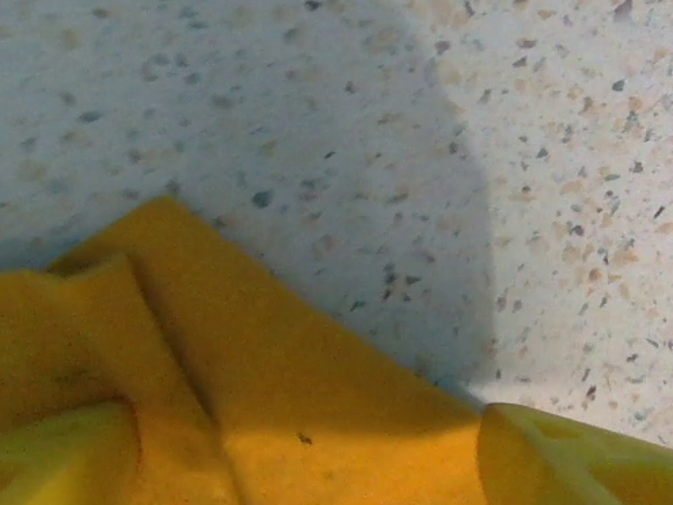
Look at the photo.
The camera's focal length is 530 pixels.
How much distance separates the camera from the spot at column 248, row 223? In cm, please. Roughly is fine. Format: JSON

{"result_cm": 9}

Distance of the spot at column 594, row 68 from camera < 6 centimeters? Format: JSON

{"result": false}

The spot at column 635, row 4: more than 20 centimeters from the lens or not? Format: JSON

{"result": false}

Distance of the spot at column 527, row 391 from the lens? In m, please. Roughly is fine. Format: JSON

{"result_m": 0.11}

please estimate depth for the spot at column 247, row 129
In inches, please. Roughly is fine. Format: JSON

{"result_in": 3}

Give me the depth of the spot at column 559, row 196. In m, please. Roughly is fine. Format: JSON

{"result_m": 0.10}

